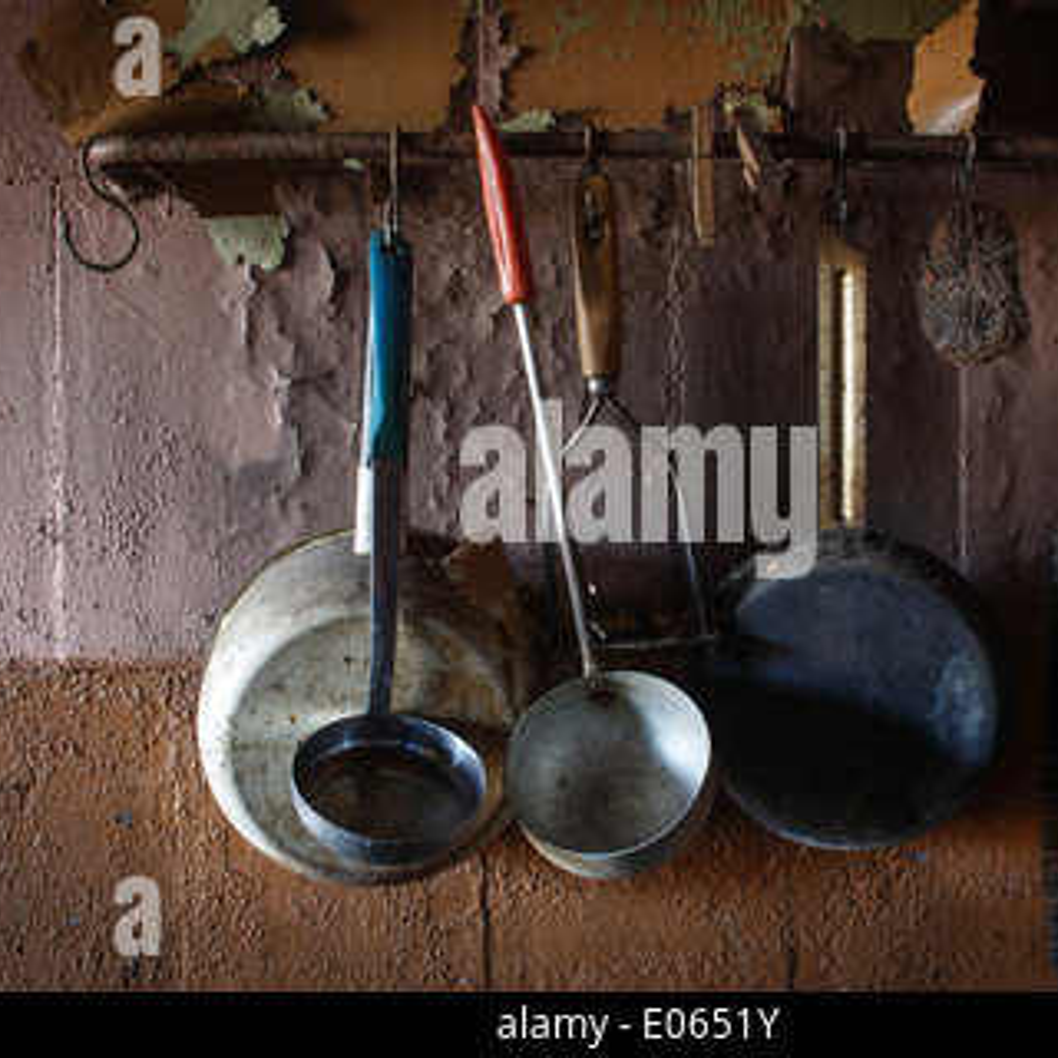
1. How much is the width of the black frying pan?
16 centimeters
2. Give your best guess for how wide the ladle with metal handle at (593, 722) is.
9 centimeters
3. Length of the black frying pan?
33 centimeters
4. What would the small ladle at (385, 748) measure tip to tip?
32 centimeters
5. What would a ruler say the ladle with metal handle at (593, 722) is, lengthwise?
42 centimeters
